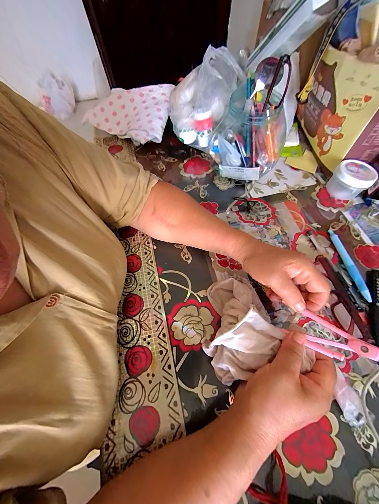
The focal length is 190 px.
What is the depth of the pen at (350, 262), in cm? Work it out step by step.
Edges: (330, 229), (370, 303)
True size parallel to the image plane: about 14.2 cm
Size in the image = sqrt((370 - 330)^2 + (303 - 229)^2) = 84 px
Depth = focal length * true size / size in the image = 190 * 14.2 / 84 = 32.1 cm
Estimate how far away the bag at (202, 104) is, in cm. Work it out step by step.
Edges: (228, 49), (179, 140)
True size parallel to the image plane: about 21.9 cm
Size in the image = sqrt((228 - 179)^2 + (140 - 49)^2) = 103 px
Depth = focal length * true size / size in the image = 190 * 21.9 / 103 = 40.4 cm
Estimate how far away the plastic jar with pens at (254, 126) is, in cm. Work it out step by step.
Edges: (282, 56), (240, 181)
True size parallel to the image plane: about 25.4 cm
Size in the image = sqrt((282 - 240)^2 + (181 - 56)^2) = 132 px
Depth = focal length * true size / size in the image = 190 * 25.4 / 132 = 36.6 cm
